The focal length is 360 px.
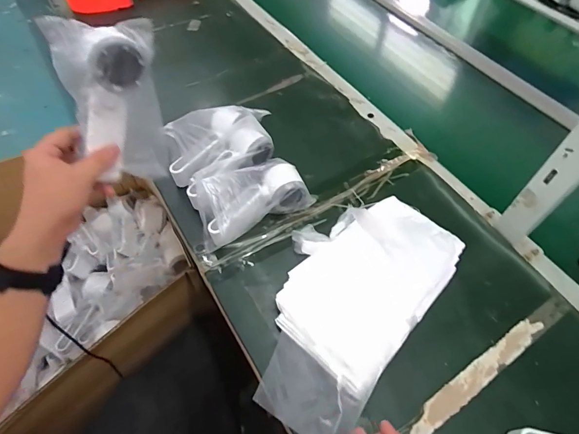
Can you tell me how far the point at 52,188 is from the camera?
0.400 m

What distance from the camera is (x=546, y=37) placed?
4.598 feet

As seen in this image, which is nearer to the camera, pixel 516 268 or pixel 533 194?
pixel 533 194

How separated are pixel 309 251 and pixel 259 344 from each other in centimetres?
13.4

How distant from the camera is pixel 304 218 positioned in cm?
56.9

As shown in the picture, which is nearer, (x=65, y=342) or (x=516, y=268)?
(x=516, y=268)

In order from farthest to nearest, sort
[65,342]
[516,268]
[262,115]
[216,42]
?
[216,42]
[65,342]
[262,115]
[516,268]

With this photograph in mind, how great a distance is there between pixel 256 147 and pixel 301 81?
26.3 cm

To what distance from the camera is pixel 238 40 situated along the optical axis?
86.1 cm

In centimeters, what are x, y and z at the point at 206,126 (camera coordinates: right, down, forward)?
(-13.3, -14.6, 59.2)

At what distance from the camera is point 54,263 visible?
0.410 meters

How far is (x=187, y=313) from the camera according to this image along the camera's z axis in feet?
2.344

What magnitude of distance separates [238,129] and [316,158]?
14.3cm

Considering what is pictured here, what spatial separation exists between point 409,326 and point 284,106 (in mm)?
489

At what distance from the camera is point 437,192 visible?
0.585 meters

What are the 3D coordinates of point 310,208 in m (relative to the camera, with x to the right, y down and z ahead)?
(0.034, -0.013, 0.578)

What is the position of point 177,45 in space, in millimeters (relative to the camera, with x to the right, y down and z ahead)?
(-253, -389, 839)

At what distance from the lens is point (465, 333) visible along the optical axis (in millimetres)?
473

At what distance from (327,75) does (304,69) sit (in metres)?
0.053

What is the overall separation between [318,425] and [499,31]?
5.711 ft

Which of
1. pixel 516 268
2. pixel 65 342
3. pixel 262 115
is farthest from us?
pixel 65 342

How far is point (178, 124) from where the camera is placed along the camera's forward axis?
54.9 centimetres

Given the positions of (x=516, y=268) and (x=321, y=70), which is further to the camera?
(x=321, y=70)
